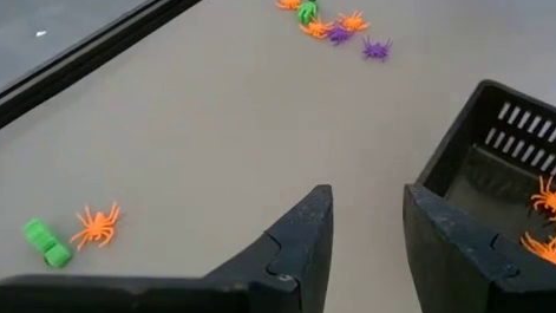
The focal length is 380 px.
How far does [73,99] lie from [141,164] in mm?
101

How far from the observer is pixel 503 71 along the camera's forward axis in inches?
12.39

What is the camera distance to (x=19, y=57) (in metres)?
1.336

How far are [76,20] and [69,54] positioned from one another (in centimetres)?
125.9

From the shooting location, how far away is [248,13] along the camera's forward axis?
0.390 metres

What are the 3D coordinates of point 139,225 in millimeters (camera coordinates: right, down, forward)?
(-91, 45, 269)

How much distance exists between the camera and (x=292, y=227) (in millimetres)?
79

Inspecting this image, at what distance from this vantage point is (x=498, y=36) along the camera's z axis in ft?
1.116

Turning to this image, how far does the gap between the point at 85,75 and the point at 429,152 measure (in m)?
0.305

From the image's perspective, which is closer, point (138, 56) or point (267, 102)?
point (267, 102)

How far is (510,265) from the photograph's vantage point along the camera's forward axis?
5.8 centimetres

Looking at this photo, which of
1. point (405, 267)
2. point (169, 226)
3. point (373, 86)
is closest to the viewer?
point (405, 267)

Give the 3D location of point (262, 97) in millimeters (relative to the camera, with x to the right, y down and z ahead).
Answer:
(-12, -50, 324)

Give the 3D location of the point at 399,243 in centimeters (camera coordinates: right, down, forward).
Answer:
(7.9, 5.6, 24.1)

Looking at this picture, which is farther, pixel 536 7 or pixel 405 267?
pixel 536 7

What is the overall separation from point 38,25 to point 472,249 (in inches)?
66.82

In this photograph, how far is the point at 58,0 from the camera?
4.956 ft

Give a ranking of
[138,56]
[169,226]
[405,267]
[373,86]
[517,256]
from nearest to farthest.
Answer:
[517,256]
[405,267]
[169,226]
[373,86]
[138,56]

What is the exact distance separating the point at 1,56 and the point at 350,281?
4.992 feet

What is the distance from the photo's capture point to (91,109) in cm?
33.5

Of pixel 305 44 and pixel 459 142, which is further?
pixel 305 44

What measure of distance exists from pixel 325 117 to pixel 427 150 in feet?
0.276

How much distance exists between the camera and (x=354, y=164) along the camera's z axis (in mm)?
278
